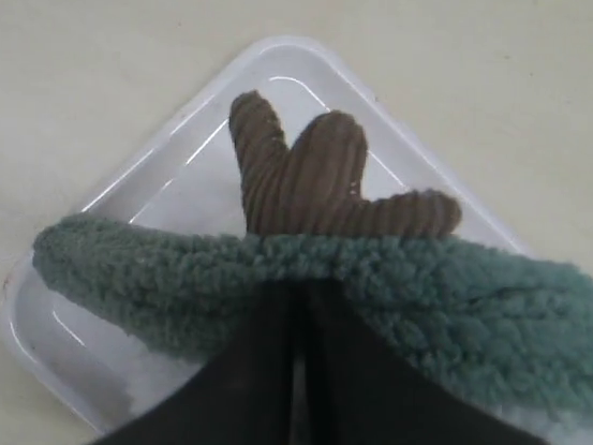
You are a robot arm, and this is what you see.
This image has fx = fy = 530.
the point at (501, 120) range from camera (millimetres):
286
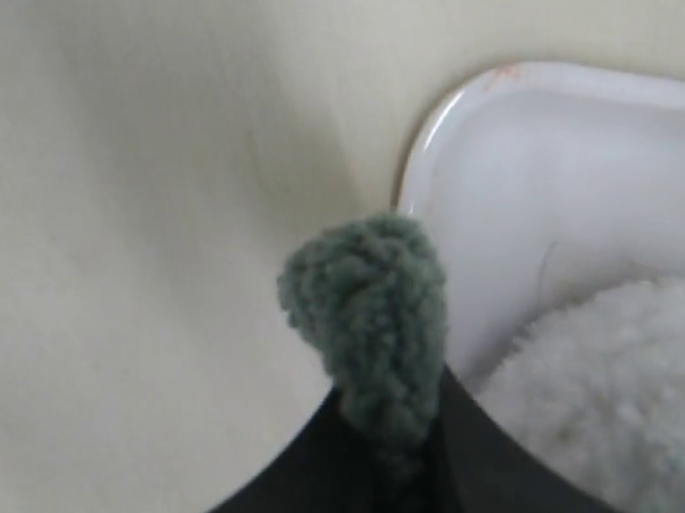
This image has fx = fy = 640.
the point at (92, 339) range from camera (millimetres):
174
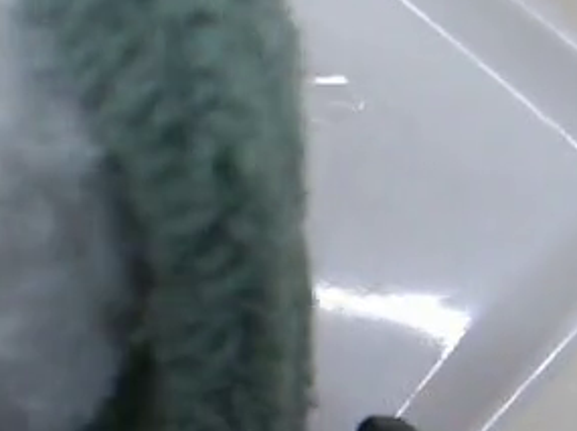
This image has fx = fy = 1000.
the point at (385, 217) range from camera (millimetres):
251
